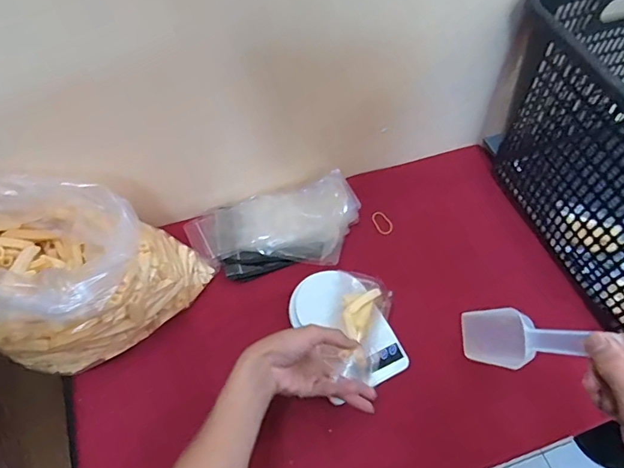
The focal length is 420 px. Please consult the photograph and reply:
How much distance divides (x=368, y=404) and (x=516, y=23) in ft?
1.857

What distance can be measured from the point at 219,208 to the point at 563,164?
53.4 centimetres

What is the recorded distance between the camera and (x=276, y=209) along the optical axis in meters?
0.736

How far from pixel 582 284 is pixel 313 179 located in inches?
17.66

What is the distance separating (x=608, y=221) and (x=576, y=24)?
289 mm

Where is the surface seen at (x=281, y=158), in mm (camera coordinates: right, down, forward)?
(-56, -135, 746)

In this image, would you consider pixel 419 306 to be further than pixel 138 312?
Yes

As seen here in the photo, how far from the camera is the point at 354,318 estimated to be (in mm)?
593

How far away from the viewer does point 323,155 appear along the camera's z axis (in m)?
0.753

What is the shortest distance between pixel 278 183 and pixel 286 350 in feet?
1.108

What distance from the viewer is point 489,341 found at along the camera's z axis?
17.79 inches

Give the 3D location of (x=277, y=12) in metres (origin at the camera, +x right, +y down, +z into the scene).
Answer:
(-0.055, -0.345, 0.651)

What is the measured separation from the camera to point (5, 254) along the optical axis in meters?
0.540

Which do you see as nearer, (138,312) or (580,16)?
(138,312)

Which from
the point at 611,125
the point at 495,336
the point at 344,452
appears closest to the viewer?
the point at 495,336

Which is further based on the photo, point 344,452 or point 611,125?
point 344,452

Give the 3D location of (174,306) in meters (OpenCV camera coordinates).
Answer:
(-0.207, 0.109, 0.621)

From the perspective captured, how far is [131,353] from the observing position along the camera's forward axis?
2.075ft

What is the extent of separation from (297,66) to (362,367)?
1.564 feet

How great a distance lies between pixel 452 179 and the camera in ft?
2.705

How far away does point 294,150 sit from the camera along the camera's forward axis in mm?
744

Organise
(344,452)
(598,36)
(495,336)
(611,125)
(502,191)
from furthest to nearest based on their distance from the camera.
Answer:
(502,191) → (598,36) → (344,452) → (611,125) → (495,336)

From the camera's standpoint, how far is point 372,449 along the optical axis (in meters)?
0.625
